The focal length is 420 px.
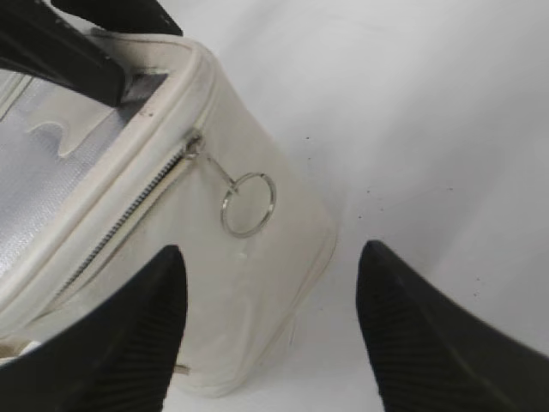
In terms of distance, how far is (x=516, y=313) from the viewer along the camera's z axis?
194 millimetres

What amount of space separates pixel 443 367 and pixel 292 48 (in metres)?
0.323

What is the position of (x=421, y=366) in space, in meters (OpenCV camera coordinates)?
(0.026, 0.032, 0.077)

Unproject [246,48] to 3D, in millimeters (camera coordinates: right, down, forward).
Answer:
(-27, -128, 380)

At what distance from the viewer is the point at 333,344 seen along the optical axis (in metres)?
0.221

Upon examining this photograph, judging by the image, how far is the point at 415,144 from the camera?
263mm

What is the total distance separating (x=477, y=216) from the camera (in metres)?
0.225

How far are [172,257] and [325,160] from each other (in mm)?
194

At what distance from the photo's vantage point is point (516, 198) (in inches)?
8.69

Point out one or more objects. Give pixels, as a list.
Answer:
- zipper track (129, 215)

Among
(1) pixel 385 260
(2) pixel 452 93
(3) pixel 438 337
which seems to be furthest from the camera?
(2) pixel 452 93

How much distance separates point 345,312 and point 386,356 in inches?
5.21

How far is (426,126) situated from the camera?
266 millimetres

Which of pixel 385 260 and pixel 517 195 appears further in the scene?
pixel 517 195

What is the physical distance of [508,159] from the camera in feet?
0.760

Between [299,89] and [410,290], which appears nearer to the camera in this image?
[410,290]

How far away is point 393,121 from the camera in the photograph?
0.279 metres

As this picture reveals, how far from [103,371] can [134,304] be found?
0.069 feet
